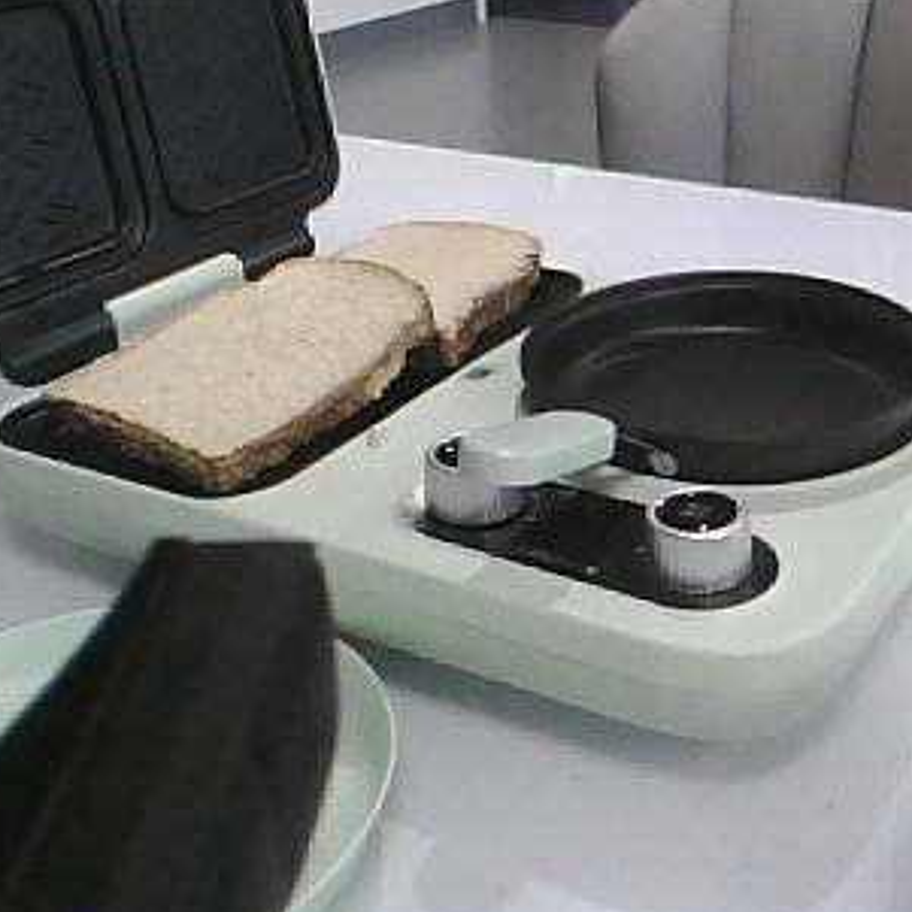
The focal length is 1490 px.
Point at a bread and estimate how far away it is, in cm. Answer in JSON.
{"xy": [283, 352], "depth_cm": 58.8}
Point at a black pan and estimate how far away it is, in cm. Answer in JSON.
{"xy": [746, 374], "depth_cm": 61.5}
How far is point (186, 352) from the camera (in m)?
0.595
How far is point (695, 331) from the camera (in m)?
0.652
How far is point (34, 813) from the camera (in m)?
0.078
